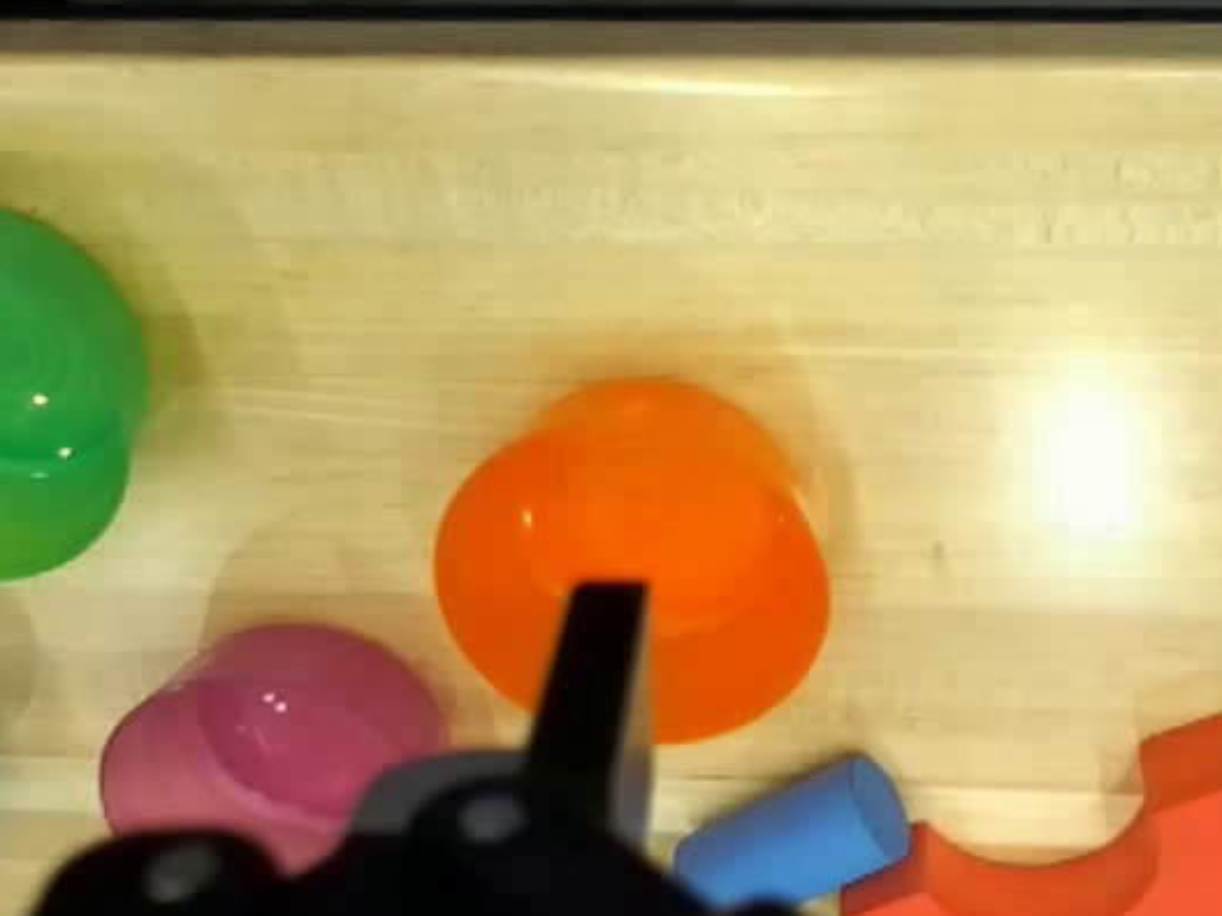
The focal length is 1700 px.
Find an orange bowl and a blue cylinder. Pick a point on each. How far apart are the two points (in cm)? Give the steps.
Orange bowl: pixel (638, 492), depth ≈ 53.4 cm
Blue cylinder: pixel (824, 829), depth ≈ 56.6 cm
Difference in the image plane ≈ 12.7 cm
Depth difference = 56.6 − 53.4 = 3.2 cm
Straight-line distance = √(difference in the image plane² + depth difference²) = √(12.7² + 3.2²) = 13.1 cm
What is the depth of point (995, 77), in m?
0.463
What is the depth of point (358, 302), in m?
0.511
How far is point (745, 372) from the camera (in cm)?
51.5
